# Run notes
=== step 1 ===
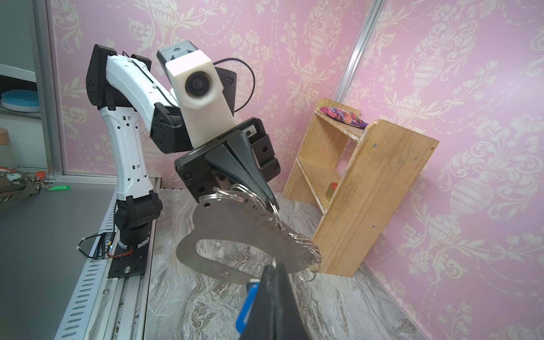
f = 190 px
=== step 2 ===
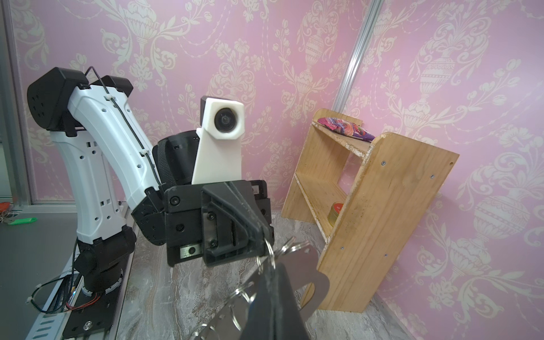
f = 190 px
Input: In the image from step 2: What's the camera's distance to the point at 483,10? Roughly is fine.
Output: 49 cm
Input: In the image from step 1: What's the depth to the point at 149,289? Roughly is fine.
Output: 43 cm
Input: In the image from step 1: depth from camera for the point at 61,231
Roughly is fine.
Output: 48 cm
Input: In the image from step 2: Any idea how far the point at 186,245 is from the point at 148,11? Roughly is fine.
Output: 64 cm
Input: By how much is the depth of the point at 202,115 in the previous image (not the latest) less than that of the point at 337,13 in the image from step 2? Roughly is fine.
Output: 55 cm
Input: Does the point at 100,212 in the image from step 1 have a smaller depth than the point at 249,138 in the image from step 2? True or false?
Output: true
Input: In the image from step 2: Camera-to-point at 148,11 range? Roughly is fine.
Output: 52 cm
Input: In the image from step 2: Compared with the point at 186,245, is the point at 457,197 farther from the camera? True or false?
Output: true
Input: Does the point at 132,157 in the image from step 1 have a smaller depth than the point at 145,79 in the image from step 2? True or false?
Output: true
